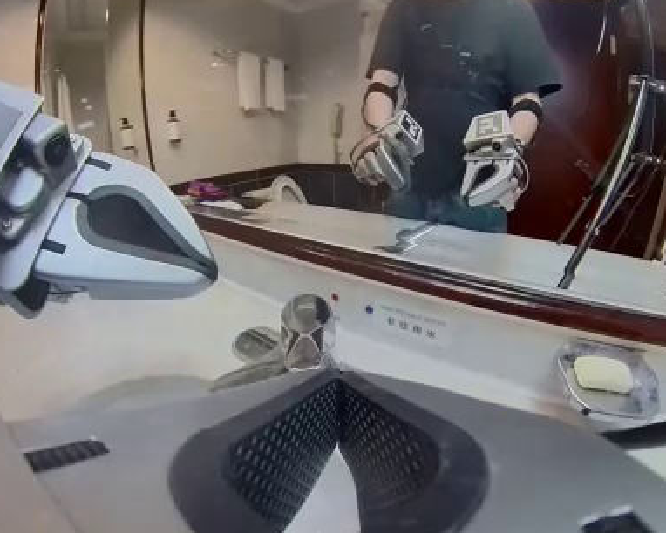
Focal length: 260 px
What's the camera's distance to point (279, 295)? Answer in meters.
0.445 m.
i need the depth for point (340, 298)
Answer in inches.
14.4 in.
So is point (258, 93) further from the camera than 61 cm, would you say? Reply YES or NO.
YES.
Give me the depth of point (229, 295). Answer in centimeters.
48.7 cm.
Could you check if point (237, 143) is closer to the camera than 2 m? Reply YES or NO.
YES.
